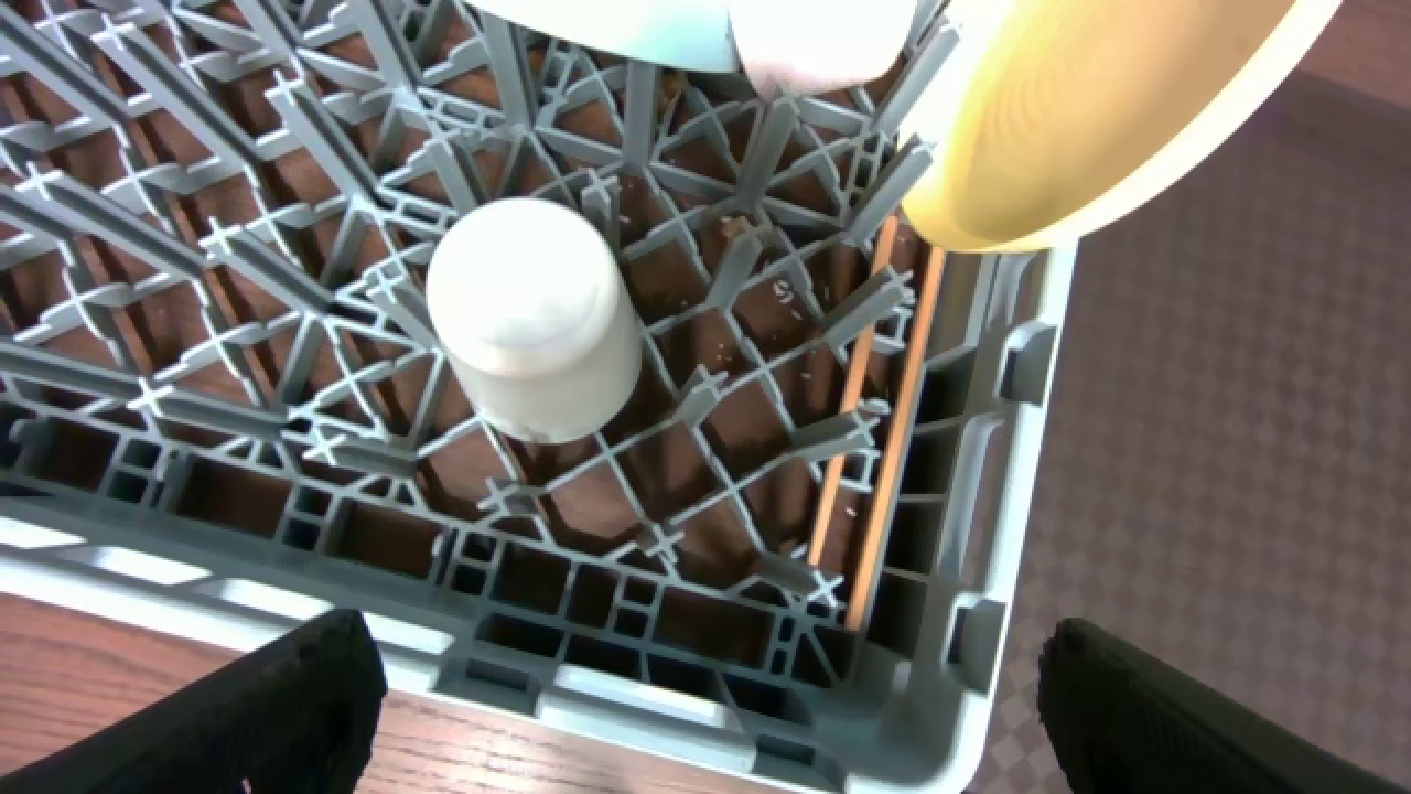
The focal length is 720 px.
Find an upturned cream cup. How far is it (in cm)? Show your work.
Location: (532, 316)
Edge pixels: (449, 356), (624, 284)
Span in the image = √((624 − 449)² + (356 − 284)²) = 189 px
Physical span ≈ 5.6 cm
Distance = focal length × physical span ÷ span in the image = 720 × 5.6 ÷ 189 = 21.3 cm
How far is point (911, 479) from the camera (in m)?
0.321
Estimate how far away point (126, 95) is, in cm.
30.3
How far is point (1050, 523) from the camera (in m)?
0.335
